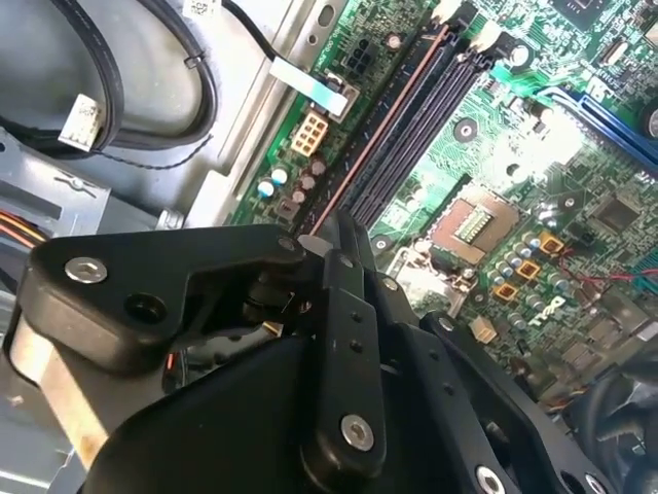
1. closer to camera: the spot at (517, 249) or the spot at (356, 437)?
In the comparison between the spot at (517, 249) and the spot at (356, 437), the closer to the camera is the spot at (356, 437).
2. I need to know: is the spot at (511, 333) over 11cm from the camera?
Yes.
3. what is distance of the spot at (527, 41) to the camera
From the lens, the spot at (527, 41) is about 18.2cm away.
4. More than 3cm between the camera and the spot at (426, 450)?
Yes.
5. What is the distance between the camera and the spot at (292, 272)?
The spot at (292, 272) lies at roughly 11.2cm from the camera.
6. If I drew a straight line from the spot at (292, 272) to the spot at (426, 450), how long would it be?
From the spot at (292, 272) to the spot at (426, 450) it is 5.7cm.
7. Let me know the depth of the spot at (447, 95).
The camera's distance to the spot at (447, 95) comes out to 18.7cm.
